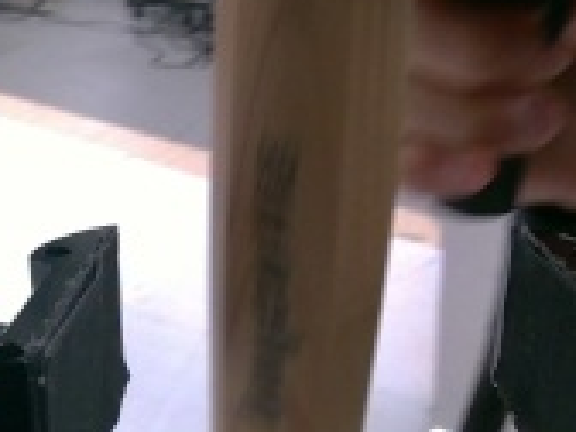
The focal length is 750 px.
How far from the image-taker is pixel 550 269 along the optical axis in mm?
91

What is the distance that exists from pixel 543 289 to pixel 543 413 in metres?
0.015

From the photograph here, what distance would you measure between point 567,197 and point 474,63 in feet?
0.218

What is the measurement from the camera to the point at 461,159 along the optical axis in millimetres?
180

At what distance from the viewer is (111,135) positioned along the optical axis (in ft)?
1.996

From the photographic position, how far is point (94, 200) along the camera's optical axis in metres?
0.495

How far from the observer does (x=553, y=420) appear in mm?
88

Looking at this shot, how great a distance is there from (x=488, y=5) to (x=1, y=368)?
127 millimetres

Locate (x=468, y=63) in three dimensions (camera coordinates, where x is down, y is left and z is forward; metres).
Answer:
(-0.032, -0.038, 0.161)

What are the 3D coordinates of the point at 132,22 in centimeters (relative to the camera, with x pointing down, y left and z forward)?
(-96.5, 78.3, 371.6)

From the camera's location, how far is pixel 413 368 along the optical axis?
40.2cm

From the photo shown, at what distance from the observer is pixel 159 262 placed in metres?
0.443

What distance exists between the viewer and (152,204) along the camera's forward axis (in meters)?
0.511

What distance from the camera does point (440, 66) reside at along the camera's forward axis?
0.164 metres

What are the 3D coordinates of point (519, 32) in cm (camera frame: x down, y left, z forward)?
(-3.8, -4.8, 16.0)

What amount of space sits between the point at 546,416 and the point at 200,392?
0.885ft
